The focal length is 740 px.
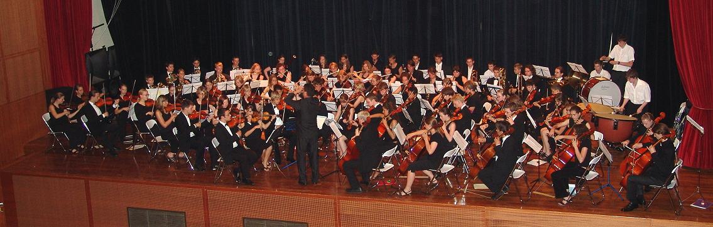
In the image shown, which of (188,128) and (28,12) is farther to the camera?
(28,12)

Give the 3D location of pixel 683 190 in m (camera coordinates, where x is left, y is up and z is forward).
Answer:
(-4.42, -1.04, 10.00)

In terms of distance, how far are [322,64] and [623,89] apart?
216 inches

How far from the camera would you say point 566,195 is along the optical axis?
31.4ft

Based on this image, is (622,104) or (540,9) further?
(540,9)

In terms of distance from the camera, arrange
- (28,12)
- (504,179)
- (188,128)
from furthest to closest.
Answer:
(28,12) → (188,128) → (504,179)

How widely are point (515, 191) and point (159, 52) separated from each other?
29.6ft

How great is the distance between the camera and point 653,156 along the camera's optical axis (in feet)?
29.9

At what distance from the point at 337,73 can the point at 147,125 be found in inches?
144

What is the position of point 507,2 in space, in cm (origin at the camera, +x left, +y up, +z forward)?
(-302, 222, 1477)

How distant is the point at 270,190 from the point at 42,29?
20.9ft

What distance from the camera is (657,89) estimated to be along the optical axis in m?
12.8

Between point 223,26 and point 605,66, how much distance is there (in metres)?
8.25

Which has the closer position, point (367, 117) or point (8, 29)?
point (367, 117)

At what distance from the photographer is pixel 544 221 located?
9258 mm

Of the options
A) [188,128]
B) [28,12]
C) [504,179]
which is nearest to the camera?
[504,179]

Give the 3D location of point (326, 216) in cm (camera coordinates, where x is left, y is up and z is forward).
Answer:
(40, -142, 1016)

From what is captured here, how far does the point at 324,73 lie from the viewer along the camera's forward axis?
1386 cm

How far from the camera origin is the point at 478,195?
10.0 metres

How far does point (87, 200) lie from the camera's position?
11.2 meters

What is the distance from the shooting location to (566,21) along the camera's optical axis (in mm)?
14320

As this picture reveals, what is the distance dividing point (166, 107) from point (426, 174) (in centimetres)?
421

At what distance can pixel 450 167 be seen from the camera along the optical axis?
9906 millimetres
